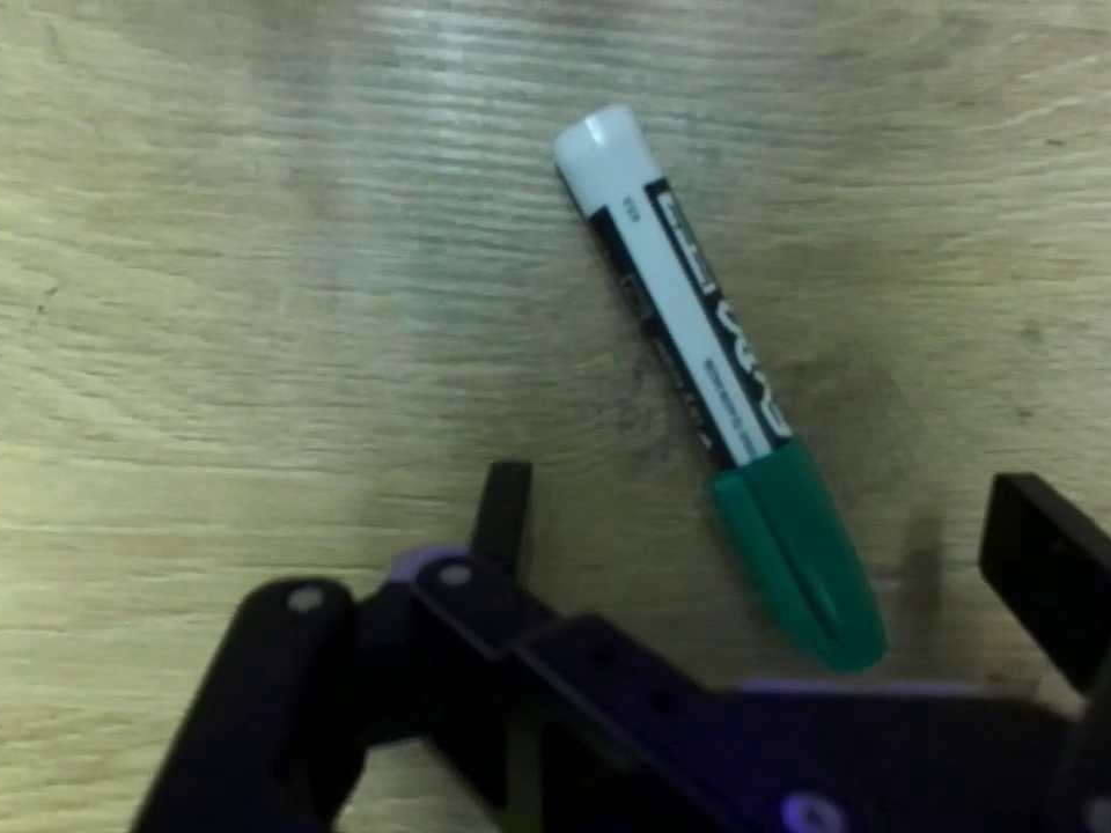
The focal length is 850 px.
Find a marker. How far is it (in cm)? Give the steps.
Position in the image: (723, 388)
Endpoints: (586, 116), (853, 671)
Span in the image = √((853 - 586)² + (671 - 116)²) = 616 px
True span ≈ 12.6 cm
Distance from the camera = focal length · true span / span in the image = 850 · 12.6 / 616 = 17.4 cm
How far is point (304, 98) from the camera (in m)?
0.181
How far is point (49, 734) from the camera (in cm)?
19.1
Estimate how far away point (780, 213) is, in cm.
18.6
